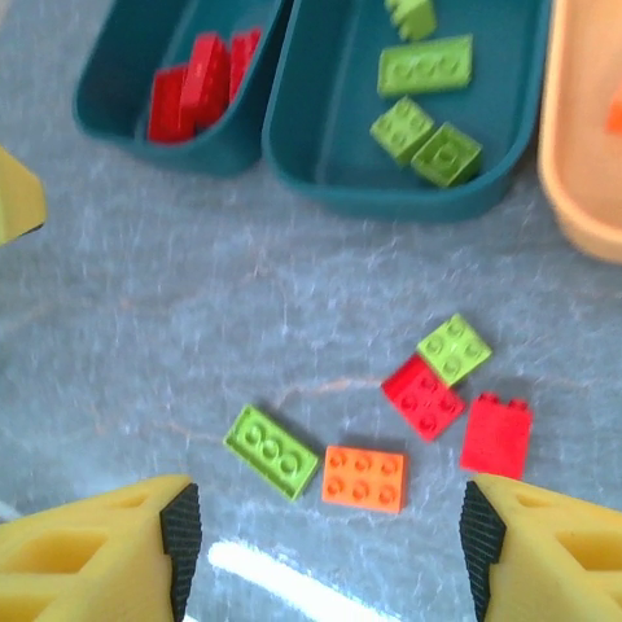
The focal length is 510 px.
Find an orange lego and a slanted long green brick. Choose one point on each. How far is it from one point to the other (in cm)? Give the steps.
Orange lego: at (362, 478), depth ≈ 30.0 cm
Slanted long green brick: at (433, 65), depth ≈ 35.4 cm
Gap across the image ≈ 27.7 cm
Depth gap = 35.4 - 30.0 = 5.4 cm
Total distance = sqrt(gap across the image^2 + depth gap^2) = sqrt(27.7^2 + 5.4^2) = 28.2 cm
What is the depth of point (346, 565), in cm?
30.9
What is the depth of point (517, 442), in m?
0.264
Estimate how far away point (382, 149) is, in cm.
36.5
